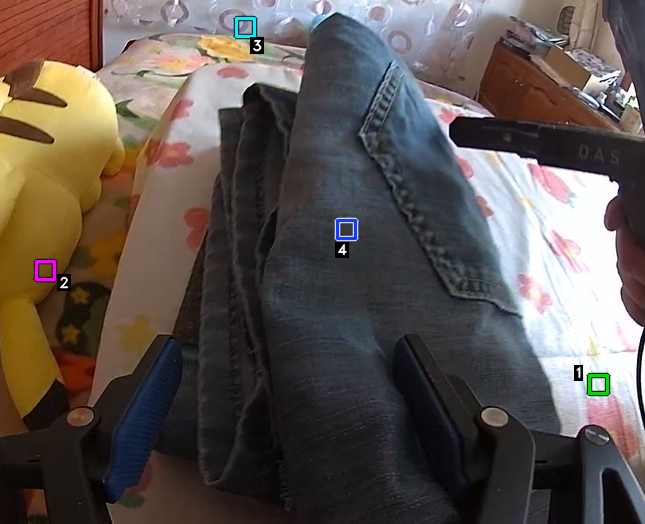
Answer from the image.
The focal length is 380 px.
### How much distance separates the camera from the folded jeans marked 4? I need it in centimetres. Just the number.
13

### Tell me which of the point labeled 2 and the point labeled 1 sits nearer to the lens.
point labeled 1

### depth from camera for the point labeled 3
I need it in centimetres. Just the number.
167

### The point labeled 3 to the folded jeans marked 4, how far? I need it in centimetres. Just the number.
199

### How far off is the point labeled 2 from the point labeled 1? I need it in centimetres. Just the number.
50

